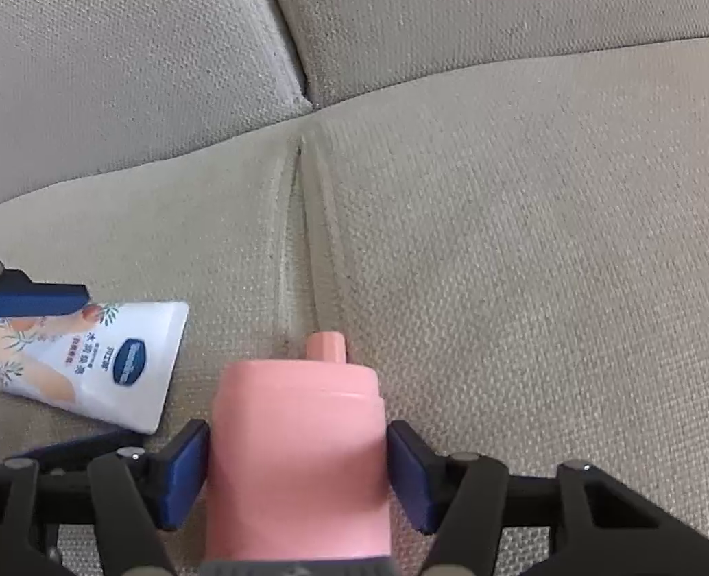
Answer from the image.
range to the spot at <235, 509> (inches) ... 4
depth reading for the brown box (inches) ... brown box not visible
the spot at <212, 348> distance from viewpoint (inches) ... 8
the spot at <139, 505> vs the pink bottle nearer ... spot at <139, 505>
